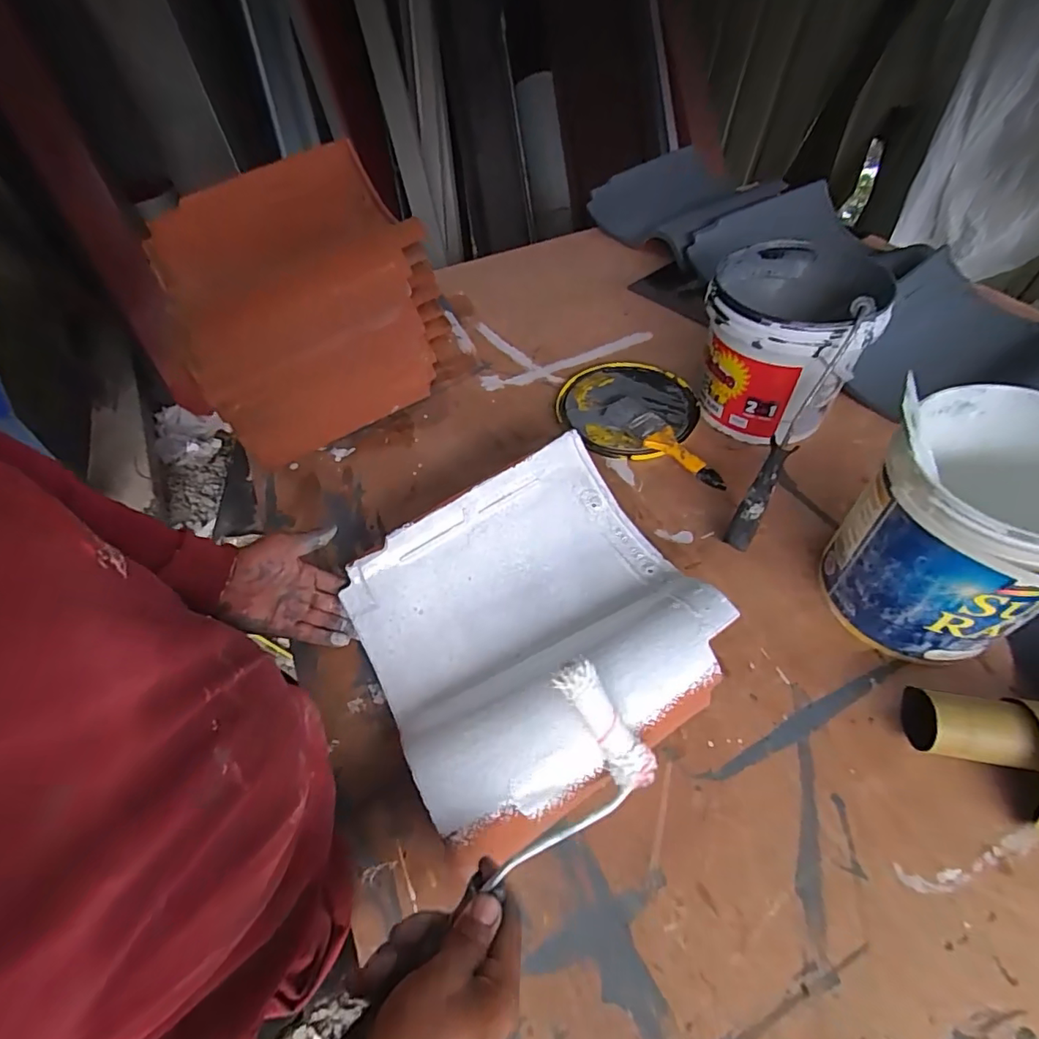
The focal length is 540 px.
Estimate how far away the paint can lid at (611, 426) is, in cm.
76.9
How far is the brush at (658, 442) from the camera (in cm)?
70.8
